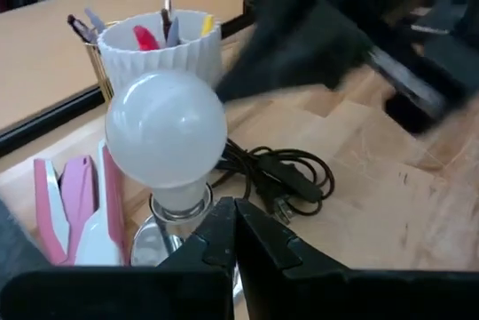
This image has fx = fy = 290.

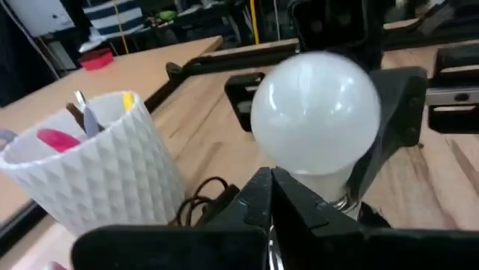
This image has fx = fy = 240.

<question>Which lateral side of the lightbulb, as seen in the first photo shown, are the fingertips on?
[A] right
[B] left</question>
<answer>A</answer>
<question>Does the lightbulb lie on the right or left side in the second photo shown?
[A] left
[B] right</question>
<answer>B</answer>
